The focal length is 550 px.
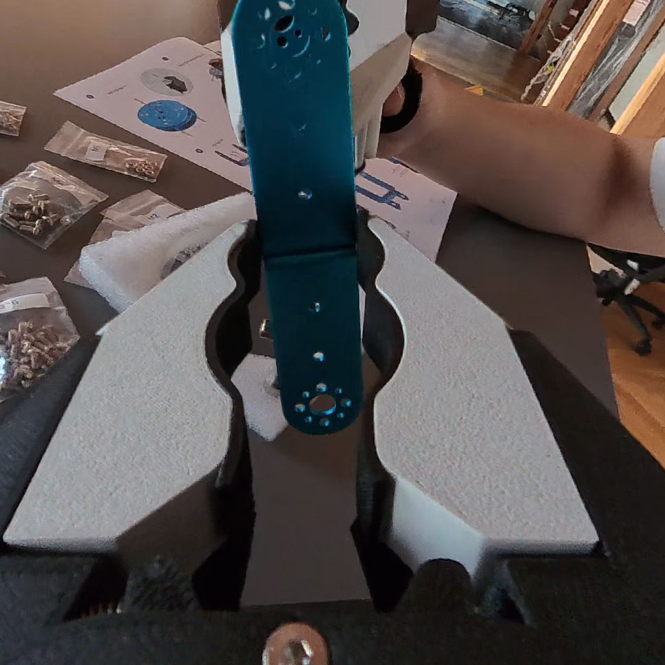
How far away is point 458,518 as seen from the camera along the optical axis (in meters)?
0.069

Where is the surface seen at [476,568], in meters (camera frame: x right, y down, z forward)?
(0.016, 0.026, 0.067)

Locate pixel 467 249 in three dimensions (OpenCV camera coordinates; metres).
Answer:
(0.099, -0.064, 0.405)

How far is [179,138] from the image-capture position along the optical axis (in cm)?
37.4

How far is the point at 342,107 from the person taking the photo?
12.1cm

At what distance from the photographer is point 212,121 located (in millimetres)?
407

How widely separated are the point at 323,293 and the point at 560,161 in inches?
13.16

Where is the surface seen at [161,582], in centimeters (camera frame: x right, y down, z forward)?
(-1.8, 2.6, 6.2)

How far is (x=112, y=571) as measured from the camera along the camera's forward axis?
0.066m

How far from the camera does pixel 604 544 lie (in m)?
0.067

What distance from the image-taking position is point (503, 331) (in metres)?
0.096

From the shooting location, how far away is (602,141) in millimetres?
414

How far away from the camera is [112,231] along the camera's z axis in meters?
0.276
